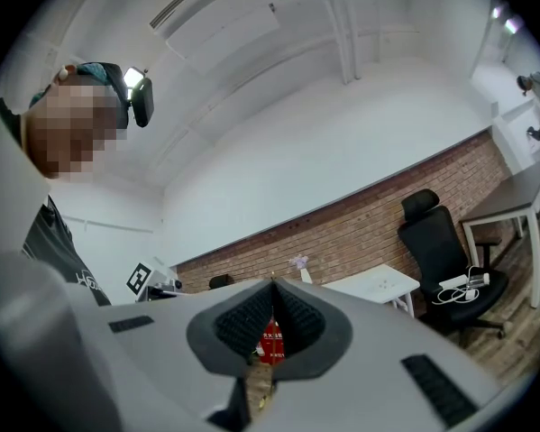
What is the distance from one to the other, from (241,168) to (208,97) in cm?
116.6

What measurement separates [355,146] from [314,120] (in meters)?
0.597

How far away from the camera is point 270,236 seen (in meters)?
1.511

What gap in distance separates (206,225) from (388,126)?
2.475 meters

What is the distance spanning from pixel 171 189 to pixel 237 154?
73.90 inches

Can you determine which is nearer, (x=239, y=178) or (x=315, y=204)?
(x=315, y=204)

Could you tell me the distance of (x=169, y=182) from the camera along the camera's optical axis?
2.624 m

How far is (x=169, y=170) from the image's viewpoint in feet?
7.745

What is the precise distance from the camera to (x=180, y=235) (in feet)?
6.904

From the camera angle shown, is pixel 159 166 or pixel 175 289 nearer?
pixel 175 289

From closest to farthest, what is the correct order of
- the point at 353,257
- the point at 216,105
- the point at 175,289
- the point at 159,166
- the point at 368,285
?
the point at 175,289 < the point at 368,285 < the point at 353,257 < the point at 216,105 < the point at 159,166

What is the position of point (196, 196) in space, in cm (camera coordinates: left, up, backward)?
(120.6, 31.8, -206.1)

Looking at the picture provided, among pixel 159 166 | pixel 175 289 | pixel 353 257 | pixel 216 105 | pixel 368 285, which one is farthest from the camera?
pixel 159 166

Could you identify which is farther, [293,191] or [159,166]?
[159,166]

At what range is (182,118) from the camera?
159.7 cm

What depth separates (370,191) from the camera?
1110 millimetres

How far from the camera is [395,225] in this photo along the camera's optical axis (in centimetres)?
96.5

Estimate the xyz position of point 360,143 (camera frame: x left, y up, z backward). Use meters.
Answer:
(-0.875, 0.698, -1.081)

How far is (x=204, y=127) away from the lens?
183.0 cm

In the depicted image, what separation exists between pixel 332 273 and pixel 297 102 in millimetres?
2114

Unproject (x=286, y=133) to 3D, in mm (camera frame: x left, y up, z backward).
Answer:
(-192, 986, -1479)

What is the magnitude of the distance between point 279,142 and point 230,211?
3.407 ft

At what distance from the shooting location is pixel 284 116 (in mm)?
1544
